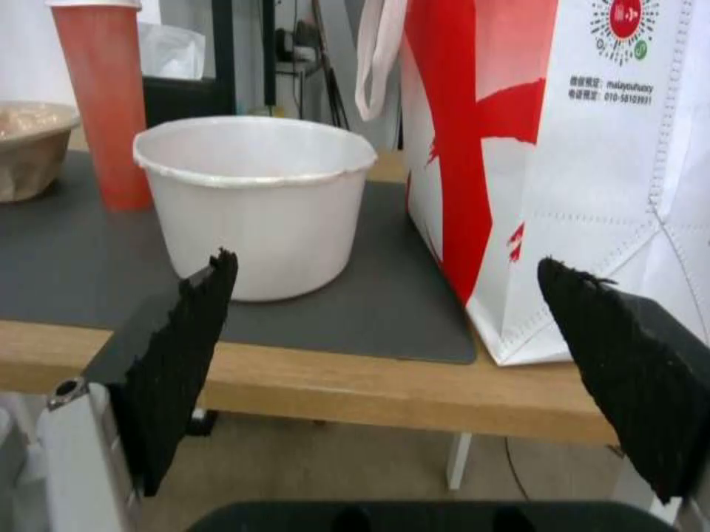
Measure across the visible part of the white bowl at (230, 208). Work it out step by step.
Real size ≈ 18.2 cm
Opposite edges: (156, 208), (359, 208)
Size in pixels = 359 − 156 = 203 px
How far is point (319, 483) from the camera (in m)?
1.15
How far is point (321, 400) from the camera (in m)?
0.27
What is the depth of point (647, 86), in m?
0.23
